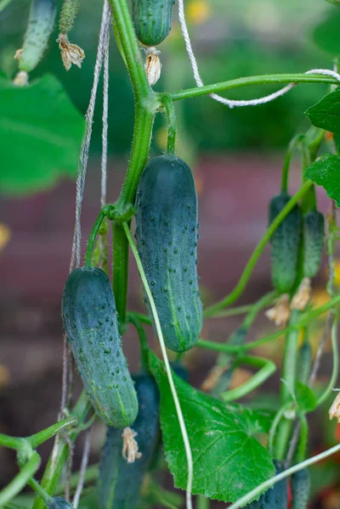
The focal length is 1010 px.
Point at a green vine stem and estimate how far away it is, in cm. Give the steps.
Pixel: (257, 254)
Edge pixels: (208, 316), (308, 181)
Size in the image = sqrt((308 - 208)**2 + (316 - 181)**2) = 168 px
True size ~ 11.1 cm
Depth = focal length * true size / size in the image = 1010 * 11.1 / 168 = 66.7 cm
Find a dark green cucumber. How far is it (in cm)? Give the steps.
Pixel: (170, 247)
Edge pixels: (161, 157), (180, 350)
Size in the image = sqrt((180 - 161)**2 + (350 - 157)**2) = 194 px
True size ~ 10.1 cm
Depth = focal length * true size / size in the image = 1010 * 10.1 / 194 = 52.6 cm
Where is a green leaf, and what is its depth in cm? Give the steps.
Pixel: (210, 442)
Edge pixels: (150, 354), (249, 489)
Size in the image = sqrt((249 - 150)**2 + (489 - 354)**2) = 167 px
True size ~ 9.6 cm
Depth = focal length * true size / size in the image = 1010 * 9.6 / 167 = 58.1 cm
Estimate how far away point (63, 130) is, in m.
0.47
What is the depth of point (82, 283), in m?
0.53
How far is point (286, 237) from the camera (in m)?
0.64
